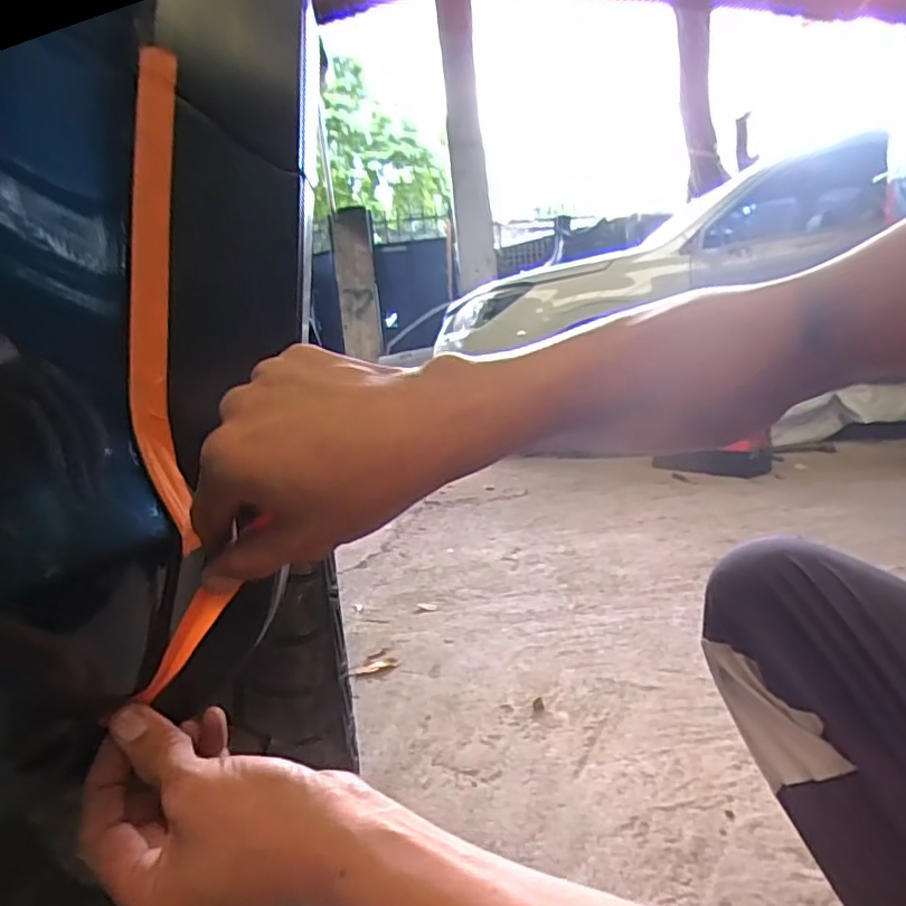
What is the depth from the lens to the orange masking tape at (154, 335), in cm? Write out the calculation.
Edges: (154, 44), (170, 682)
Real span parallel to the image plane: about 31.6 cm
Apparent span = sqrt((170 - 154)^2 + (682 - 44)^2) = 638 px
Focal length: about 660 px
Distance = focal length * real span / apparent span = 660 * 31.6 / 638 = 32.7 cm
